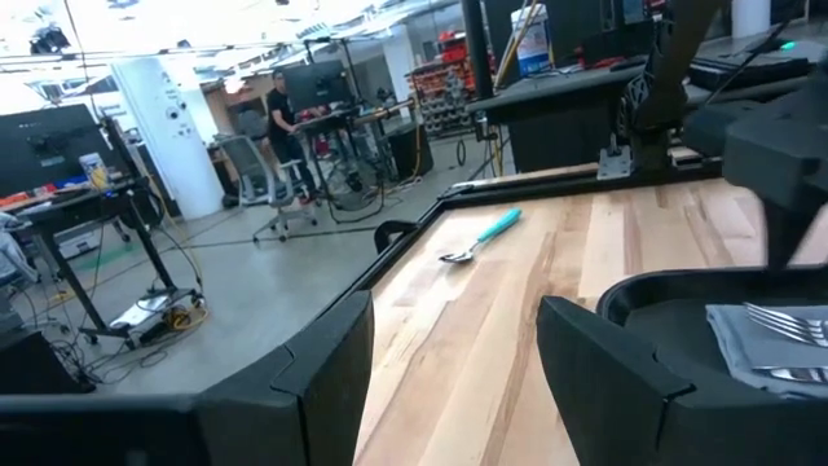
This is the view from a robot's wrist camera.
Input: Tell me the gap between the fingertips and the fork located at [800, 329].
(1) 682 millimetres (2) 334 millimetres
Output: (2) 334 millimetres
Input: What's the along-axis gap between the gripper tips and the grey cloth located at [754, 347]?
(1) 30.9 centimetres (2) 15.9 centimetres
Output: (2) 15.9 centimetres
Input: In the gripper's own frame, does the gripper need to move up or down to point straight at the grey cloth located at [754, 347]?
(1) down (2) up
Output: (1) down
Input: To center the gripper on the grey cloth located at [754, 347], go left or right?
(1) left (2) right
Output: (2) right
